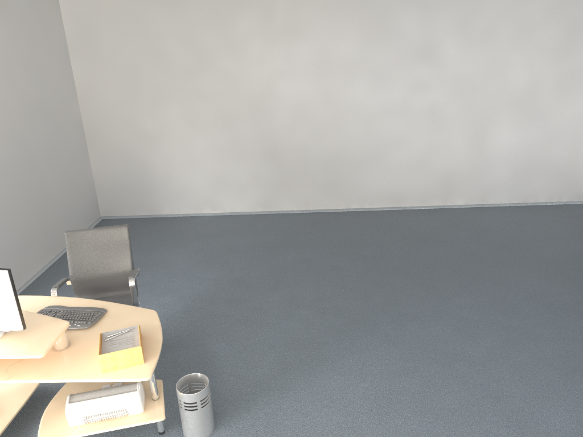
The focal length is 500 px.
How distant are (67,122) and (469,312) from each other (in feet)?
17.3

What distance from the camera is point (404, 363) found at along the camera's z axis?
3875 millimetres

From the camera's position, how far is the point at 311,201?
7.14 metres

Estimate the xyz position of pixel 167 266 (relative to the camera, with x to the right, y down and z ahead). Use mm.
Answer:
(-1409, 545, 5718)

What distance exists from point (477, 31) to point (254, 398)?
5166 millimetres

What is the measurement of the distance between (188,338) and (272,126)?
134 inches

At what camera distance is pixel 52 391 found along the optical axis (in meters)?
3.77

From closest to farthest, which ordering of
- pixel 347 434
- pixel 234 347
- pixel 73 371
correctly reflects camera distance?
pixel 73 371, pixel 347 434, pixel 234 347

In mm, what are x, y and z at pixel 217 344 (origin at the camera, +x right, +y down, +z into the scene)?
(-619, 1058, 4236)

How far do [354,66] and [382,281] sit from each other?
9.60 feet

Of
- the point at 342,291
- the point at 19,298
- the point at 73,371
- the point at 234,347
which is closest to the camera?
the point at 73,371

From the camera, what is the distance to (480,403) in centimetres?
343

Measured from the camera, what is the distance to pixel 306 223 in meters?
6.75

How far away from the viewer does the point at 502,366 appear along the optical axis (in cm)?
378

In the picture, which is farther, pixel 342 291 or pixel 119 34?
pixel 119 34

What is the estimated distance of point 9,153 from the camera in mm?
5238

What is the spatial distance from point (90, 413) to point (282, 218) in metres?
4.28

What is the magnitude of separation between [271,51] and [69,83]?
2.66m

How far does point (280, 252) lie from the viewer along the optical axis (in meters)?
5.93

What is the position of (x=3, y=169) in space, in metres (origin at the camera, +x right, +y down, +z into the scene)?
(-2.92, -0.49, 5.13)

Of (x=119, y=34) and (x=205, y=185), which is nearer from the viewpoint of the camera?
(x=119, y=34)

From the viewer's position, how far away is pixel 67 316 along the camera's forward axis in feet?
10.8

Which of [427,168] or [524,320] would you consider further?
[427,168]
